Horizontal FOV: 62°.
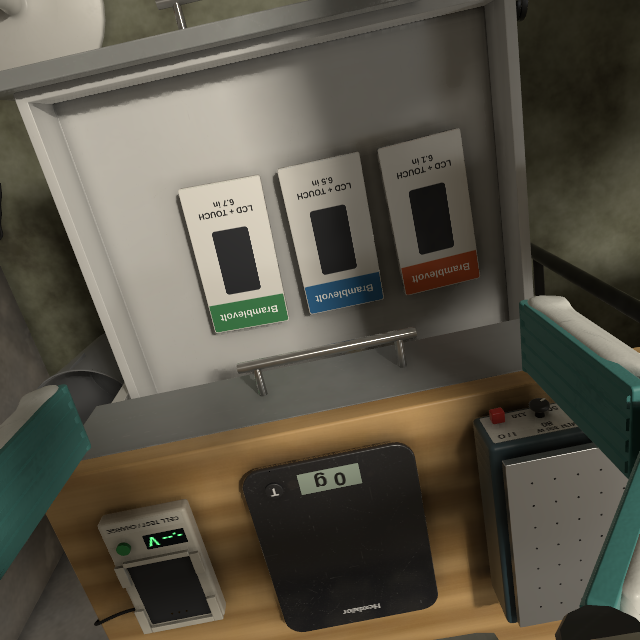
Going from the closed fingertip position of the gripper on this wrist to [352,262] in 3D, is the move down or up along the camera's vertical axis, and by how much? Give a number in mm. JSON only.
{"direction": "up", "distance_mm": 91}

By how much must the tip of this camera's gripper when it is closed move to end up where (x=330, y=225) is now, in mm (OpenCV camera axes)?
(21, -135, 486)

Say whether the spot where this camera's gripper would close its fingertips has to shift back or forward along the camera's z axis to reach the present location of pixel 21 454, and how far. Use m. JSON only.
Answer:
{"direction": "back", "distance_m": 0.031}

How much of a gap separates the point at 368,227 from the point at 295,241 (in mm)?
93

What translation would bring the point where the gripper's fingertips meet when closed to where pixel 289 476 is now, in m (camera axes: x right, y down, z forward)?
(-0.022, 0.132, 0.336)

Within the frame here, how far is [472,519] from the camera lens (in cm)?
55.9

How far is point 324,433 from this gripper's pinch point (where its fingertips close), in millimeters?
354

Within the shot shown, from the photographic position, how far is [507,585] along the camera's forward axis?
1.698 feet

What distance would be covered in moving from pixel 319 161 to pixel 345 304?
18.4 centimetres

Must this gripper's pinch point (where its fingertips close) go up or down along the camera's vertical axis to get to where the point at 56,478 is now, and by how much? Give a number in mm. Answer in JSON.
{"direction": "down", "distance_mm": 28}

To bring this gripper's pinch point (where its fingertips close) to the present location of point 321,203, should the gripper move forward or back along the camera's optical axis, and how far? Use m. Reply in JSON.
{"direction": "forward", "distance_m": 0.475}

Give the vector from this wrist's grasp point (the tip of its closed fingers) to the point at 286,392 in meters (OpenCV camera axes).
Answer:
(-0.030, 0.063, 0.420)

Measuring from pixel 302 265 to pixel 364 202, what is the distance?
0.361 feet

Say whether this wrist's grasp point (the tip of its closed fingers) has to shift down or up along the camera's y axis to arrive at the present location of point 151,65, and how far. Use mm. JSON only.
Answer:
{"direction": "up", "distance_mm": 284}

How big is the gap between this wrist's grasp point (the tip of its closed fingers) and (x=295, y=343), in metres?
0.57

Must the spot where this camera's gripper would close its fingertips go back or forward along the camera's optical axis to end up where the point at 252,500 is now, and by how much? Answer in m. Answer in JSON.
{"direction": "forward", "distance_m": 0.344}

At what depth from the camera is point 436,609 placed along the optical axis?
1.983ft

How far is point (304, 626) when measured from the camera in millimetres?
580

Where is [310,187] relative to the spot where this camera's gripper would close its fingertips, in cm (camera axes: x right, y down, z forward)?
(-0.4, -17.8, 46.8)

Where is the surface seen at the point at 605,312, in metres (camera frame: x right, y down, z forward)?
(0.733, -0.019, 1.357)
